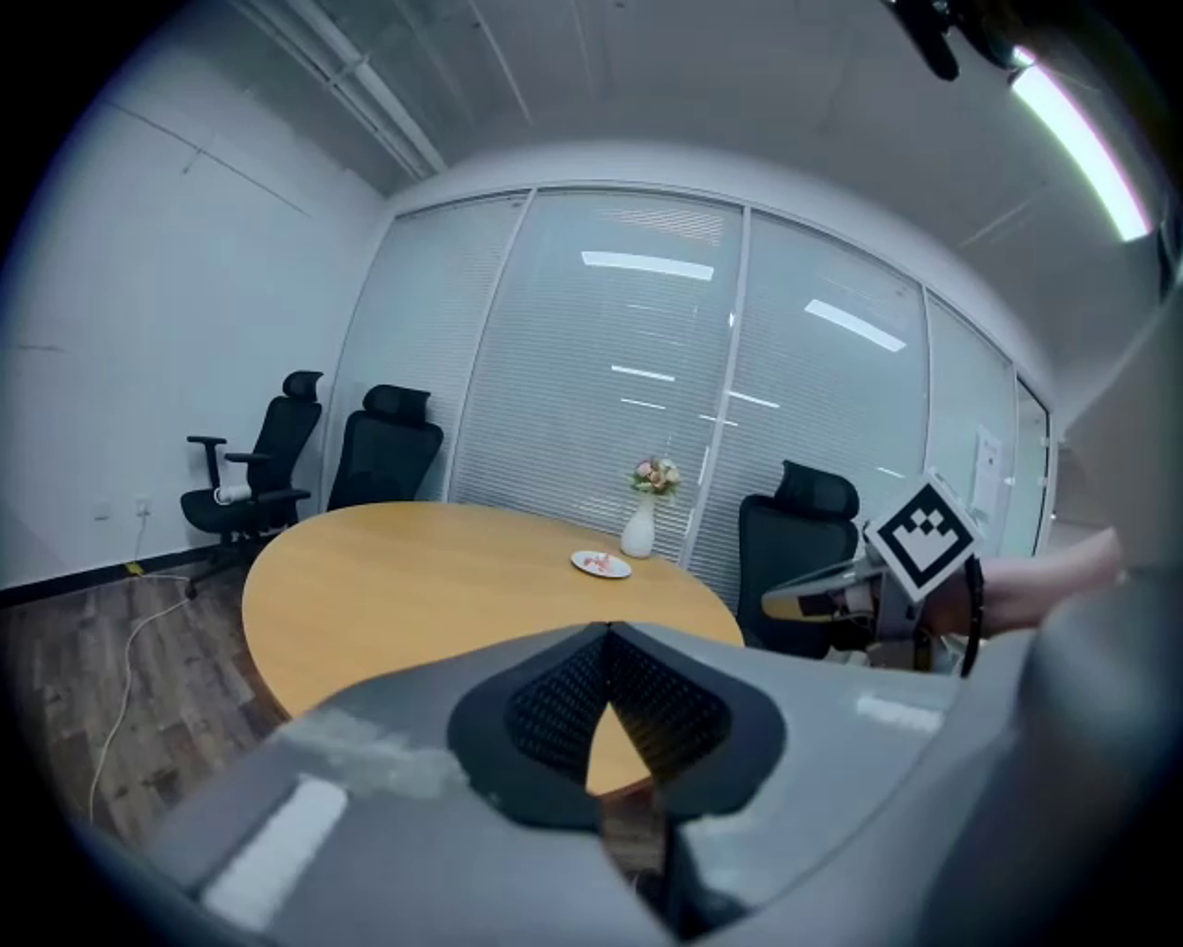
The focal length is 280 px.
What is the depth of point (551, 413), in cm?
112.5
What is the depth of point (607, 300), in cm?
106.6
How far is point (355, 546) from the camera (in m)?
0.442
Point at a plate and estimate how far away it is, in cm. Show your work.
Position in the image: (601, 566)
Edge pixels: (570, 557), (631, 572)
Size in the image = √((631 - 570)² + (572 - 557)²) = 63 px
True size ≈ 15.8 cm
Depth = focal length · true size / size in the image = 280 · 15.8 / 63 = 70.2 cm
